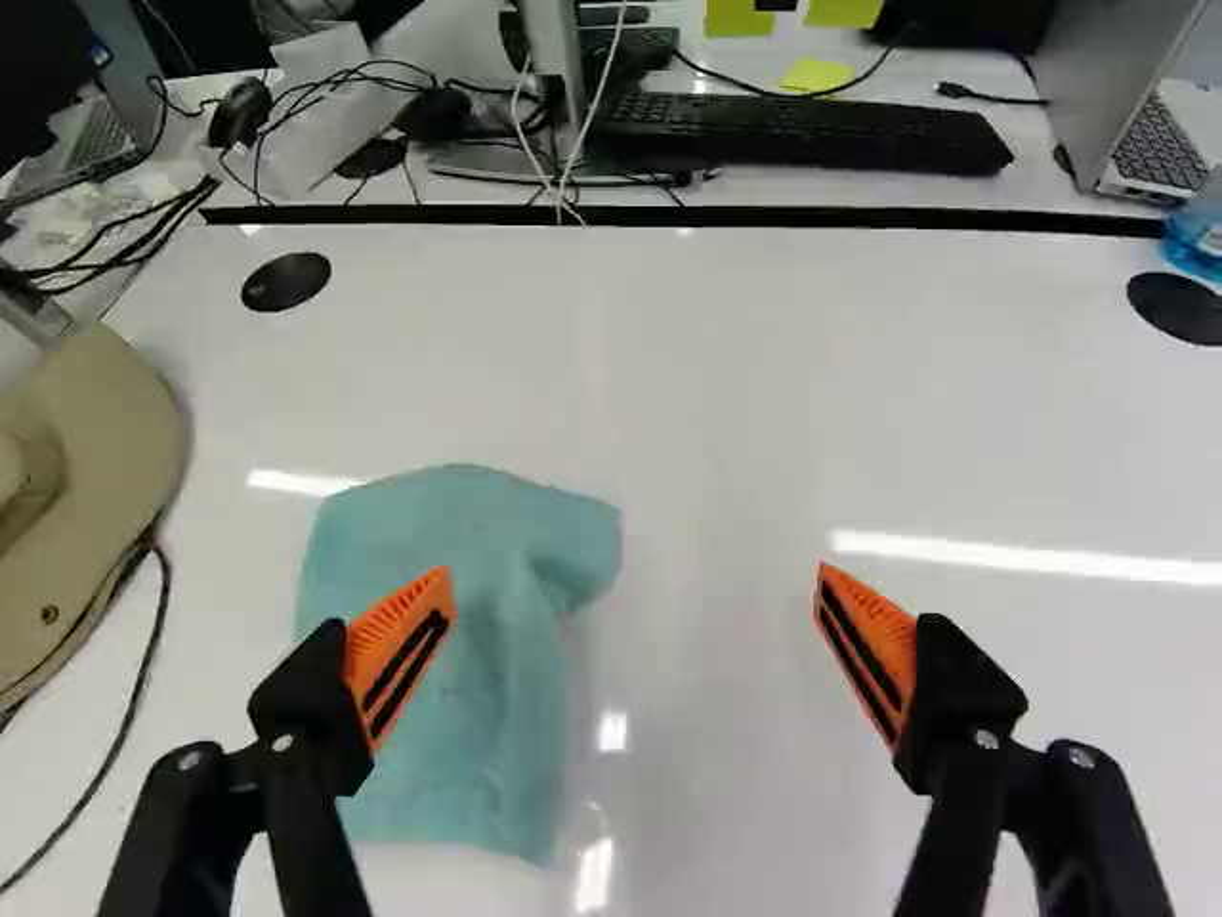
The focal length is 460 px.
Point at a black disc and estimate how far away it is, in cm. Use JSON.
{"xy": [287, 281], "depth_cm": 43.6}
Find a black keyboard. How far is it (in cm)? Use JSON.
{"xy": [646, 128], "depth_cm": 47.9}
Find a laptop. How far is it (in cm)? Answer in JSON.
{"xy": [1110, 65], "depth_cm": 40.2}
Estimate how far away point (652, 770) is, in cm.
22.9
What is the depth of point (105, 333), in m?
0.342
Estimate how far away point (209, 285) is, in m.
0.443
